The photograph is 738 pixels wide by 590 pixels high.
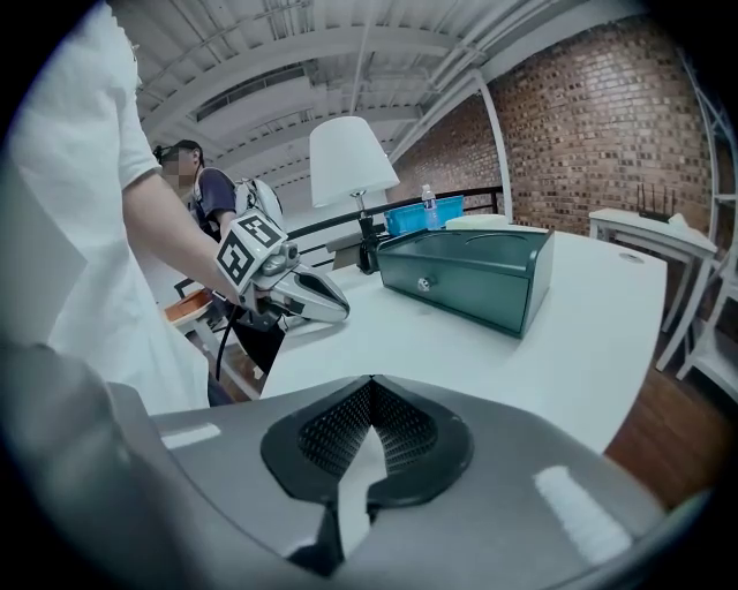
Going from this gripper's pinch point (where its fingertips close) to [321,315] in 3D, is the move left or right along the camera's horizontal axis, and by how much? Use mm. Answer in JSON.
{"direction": "left", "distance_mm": 61}

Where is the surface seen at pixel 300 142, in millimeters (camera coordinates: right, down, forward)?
(-1449, -3131, 2812)

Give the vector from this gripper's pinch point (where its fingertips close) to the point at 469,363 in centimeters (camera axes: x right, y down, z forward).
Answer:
(10.0, 1.3, 3.6)

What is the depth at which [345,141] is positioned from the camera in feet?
0.979

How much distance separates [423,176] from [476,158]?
5.371 ft

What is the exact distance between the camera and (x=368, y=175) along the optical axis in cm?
32.3

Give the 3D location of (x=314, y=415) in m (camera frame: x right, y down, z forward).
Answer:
(-0.023, 0.051, 0.062)

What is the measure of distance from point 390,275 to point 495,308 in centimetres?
18.1

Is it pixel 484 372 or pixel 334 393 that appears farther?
pixel 484 372

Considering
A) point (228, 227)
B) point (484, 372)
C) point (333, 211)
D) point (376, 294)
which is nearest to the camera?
point (484, 372)

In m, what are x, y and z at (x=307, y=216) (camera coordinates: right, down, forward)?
(-1.809, -2.210, 4.625)

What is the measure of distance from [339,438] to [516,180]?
267.4cm

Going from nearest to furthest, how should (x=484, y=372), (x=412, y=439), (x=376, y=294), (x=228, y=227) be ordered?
(x=412, y=439), (x=484, y=372), (x=228, y=227), (x=376, y=294)

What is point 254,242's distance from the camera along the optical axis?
0.189 meters

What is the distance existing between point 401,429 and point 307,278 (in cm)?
23.8

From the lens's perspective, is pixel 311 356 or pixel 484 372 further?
pixel 311 356

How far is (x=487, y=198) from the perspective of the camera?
2.121 meters

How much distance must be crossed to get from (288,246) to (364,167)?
237mm

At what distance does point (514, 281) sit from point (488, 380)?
0.088m

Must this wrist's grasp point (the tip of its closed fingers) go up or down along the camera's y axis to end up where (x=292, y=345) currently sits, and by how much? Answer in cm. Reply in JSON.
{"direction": "down", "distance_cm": 2.6}

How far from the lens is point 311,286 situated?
0.888ft

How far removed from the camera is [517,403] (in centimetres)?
9.5

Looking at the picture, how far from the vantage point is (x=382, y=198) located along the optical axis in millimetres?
5007

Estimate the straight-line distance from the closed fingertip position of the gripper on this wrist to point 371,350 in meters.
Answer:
0.091

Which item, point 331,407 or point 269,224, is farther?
point 269,224

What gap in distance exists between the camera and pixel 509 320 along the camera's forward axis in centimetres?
14.4

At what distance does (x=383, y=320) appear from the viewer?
244mm
